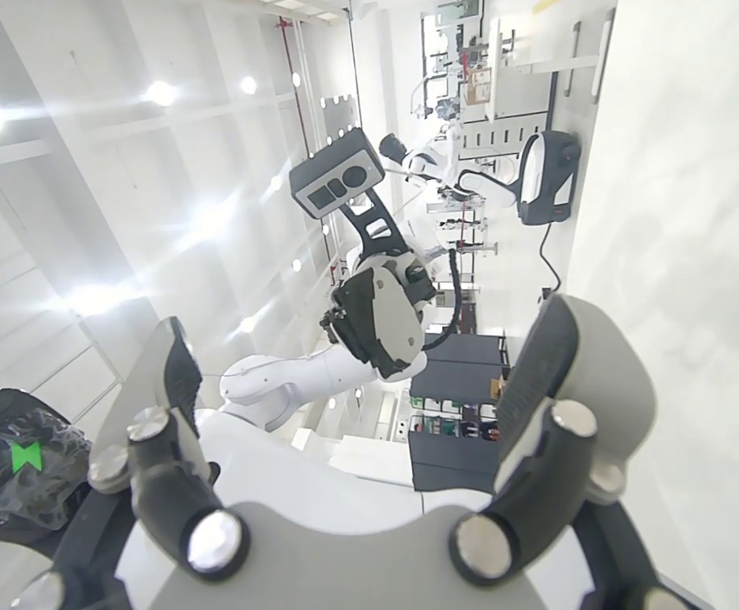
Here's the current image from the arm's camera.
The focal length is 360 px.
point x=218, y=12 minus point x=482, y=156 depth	1.59 m
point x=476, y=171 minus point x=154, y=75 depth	-1.23 m
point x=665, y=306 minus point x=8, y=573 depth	-2.79 m
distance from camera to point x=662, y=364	0.34 m
